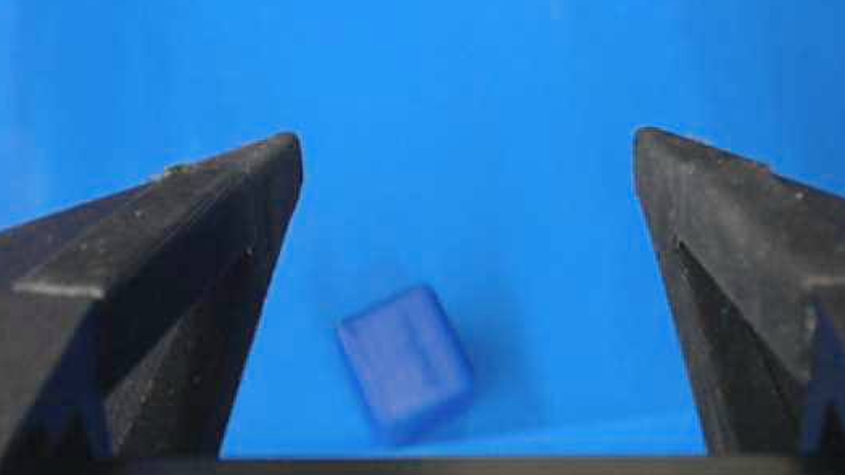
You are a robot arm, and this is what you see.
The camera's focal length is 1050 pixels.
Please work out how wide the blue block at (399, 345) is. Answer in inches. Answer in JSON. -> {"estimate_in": 1.6}
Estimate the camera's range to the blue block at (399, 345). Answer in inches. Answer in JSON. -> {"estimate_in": 14.9}
